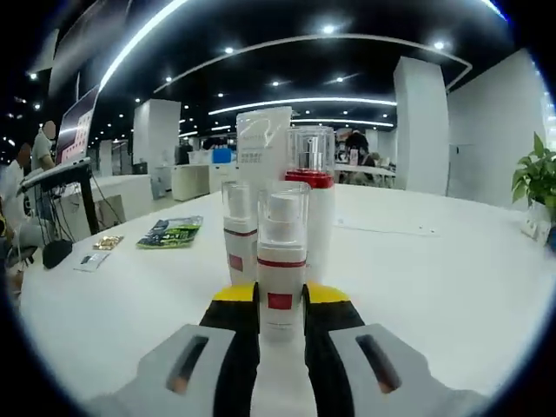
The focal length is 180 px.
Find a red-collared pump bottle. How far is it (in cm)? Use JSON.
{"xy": [311, 142], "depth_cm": 13.9}
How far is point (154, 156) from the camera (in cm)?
359.4
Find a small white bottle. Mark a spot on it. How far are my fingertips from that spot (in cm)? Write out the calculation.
Where the fingertips would meet: pixel (296, 278), depth ≈ 12.8 cm
Small white bottle: pixel (284, 199), depth ≈ 9.7 cm
Forward = object depth − fingertip depth = 9.7 − 12.8 = -3.1 cm
Right of the fingertips ≈ -1.0 cm
Down from the fingertips ≈ -5.8 cm
Straight-line distance = √(forward² + right² + down²) = √((-3.1)² + (-1.0)² + (-5.8)²) = 6.7 cm
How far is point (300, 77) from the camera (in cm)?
325.4
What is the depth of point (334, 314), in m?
0.073
